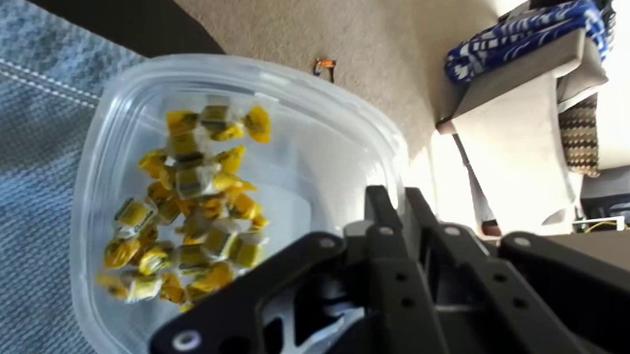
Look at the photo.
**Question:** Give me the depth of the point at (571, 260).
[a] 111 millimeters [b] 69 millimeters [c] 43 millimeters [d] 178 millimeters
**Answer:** a

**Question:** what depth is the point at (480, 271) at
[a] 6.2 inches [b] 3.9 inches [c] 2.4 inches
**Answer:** b

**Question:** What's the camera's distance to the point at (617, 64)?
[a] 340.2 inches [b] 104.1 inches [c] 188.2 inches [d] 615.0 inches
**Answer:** b

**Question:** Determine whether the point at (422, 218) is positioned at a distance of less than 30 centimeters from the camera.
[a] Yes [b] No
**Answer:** a

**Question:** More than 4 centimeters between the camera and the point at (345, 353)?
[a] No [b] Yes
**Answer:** b

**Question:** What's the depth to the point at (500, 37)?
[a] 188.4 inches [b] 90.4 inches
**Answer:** b

